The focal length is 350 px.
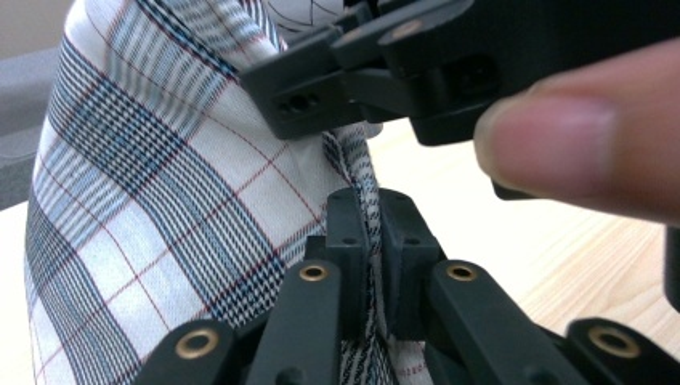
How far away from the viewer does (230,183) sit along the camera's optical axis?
0.436ft

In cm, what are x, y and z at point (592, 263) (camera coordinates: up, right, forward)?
(-5.6, 19.9, 27.1)

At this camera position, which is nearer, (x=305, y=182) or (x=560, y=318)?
(x=305, y=182)

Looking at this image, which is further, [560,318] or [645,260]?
[645,260]

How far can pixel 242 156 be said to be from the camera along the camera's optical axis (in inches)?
5.17

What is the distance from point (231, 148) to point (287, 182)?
0.082 ft

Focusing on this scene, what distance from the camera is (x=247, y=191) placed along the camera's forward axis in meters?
0.132

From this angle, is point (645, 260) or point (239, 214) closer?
point (239, 214)

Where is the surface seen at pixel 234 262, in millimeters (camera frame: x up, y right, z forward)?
(-27, -40, 134)

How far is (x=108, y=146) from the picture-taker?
0.141 m

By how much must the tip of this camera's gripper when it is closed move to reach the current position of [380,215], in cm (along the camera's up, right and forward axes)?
(0.0, 0.5, 0.5)

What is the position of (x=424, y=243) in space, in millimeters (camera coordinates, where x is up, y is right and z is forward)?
(-14, 23, 96)

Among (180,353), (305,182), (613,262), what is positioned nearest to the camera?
(180,353)

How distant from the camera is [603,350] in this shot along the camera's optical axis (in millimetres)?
64

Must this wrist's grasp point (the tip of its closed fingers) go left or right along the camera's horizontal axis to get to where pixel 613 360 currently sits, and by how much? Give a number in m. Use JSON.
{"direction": "right", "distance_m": 0.040}

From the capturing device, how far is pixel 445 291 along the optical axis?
0.260 feet

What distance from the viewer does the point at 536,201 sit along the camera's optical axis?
0.311 metres

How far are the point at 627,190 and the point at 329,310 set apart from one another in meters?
0.055

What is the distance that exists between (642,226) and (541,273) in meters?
0.113

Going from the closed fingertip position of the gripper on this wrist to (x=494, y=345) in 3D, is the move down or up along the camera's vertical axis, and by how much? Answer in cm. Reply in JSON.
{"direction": "down", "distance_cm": 2.0}

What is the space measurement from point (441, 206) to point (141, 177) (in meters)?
0.239

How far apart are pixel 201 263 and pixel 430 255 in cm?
9.0

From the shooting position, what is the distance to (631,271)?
0.267m

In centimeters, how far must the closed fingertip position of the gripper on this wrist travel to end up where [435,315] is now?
3.8

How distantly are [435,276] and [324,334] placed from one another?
0.108 feet

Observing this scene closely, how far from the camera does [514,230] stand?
0.957 ft

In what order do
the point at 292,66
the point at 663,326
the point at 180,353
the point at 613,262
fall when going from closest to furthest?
the point at 180,353 < the point at 292,66 < the point at 663,326 < the point at 613,262
